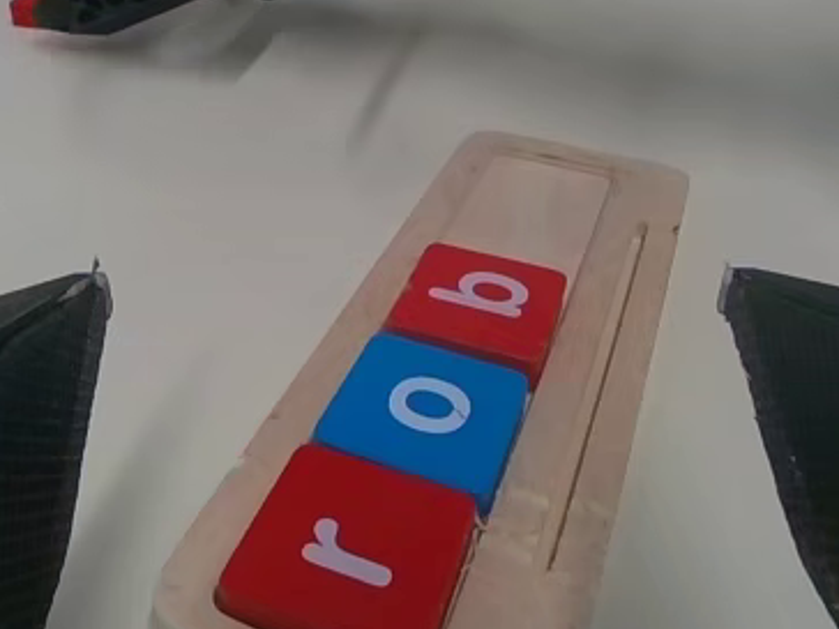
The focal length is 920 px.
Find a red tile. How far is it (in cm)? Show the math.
Position in the image: (342, 567)
Endpoints: (249, 528), (452, 598)
Apparent span = √((452 − 249)² + (598 − 528)²) = 215 px
True span ≈ 3.3 cm
Depth = focal length × true span ÷ apparent span = 920 × 3.3 ÷ 215 = 14.1 cm
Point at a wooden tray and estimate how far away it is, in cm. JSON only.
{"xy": [584, 215], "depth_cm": 24.2}
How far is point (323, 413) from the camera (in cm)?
16.8
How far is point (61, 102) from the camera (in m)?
0.307
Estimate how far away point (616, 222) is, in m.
0.240
